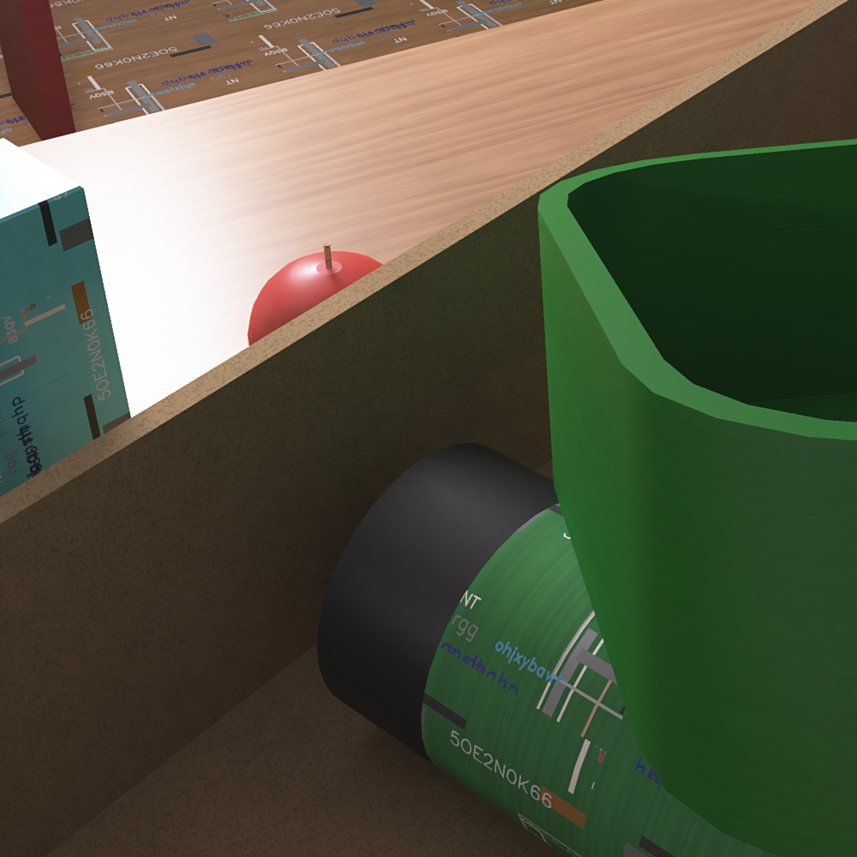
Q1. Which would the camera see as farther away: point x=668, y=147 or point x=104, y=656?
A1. point x=668, y=147

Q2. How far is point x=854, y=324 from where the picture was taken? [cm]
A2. 46.1 cm

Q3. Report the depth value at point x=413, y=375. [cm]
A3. 47.6 cm

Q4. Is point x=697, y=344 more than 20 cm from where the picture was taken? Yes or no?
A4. yes

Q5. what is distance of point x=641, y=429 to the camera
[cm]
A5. 26.7 cm

